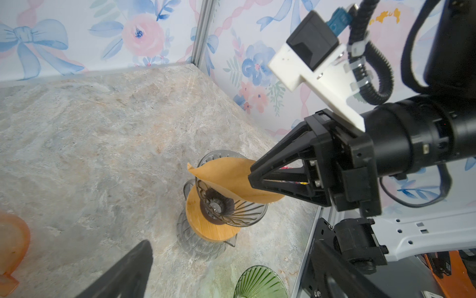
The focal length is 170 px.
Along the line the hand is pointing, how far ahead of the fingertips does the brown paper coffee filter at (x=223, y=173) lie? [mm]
114 mm in the pointing direction.
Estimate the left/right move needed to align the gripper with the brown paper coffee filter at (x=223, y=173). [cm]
From here, 1.1 cm to the left.
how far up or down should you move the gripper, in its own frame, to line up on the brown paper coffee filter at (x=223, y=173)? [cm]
Shift 2.7 cm down.
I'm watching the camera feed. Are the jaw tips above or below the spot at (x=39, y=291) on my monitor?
In the photo, the jaw tips are above the spot at (x=39, y=291).
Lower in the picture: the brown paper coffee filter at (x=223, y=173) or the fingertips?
The fingertips are lower in the picture.
